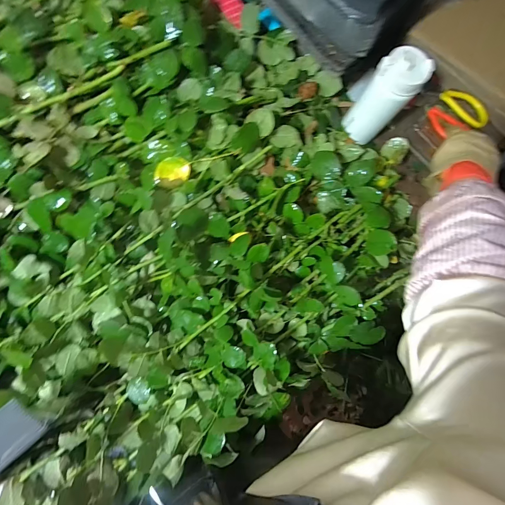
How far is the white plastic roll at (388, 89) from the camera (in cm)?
54.2
